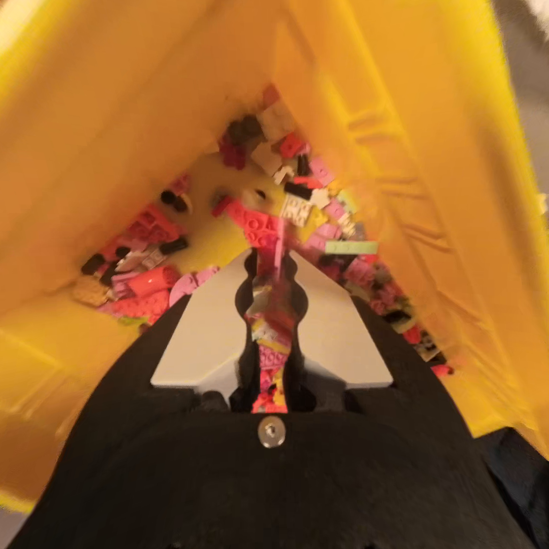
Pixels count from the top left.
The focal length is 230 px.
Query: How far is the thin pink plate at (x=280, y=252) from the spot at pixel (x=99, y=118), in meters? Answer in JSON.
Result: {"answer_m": 0.102}
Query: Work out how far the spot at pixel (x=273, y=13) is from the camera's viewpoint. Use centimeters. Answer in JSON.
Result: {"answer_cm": 6.9}
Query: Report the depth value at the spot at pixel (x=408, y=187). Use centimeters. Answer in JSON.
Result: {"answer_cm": 7.9}
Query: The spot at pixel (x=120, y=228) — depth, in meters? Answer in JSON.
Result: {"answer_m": 0.140}
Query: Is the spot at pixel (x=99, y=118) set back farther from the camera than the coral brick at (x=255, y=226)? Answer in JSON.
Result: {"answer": false}
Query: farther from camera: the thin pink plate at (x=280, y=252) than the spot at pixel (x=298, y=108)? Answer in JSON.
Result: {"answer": true}
